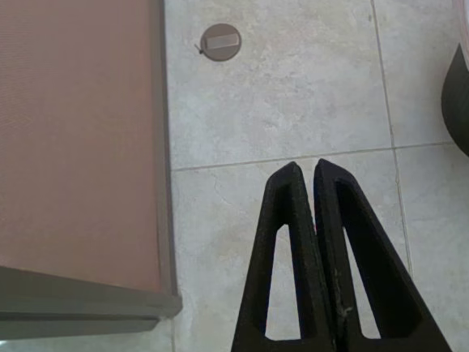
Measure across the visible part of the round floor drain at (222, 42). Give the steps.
Physical span ≈ 5.8 cm
Edges: (201, 42), (240, 42)
Span in pixels = 240 - 201 = 39 px
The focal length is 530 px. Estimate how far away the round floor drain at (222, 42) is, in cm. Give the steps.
Distance from the camera = focal length × physical span / span in pixels = 530 × 5.8 / 39 = 78.8 cm
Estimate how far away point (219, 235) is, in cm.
70.5
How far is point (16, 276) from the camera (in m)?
0.288
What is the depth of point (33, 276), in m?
0.308
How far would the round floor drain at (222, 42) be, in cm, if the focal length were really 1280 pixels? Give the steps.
Distance from the camera = focal length × physical span / span in pixels = 1280 × 5.8 / 39 = 190.4 cm
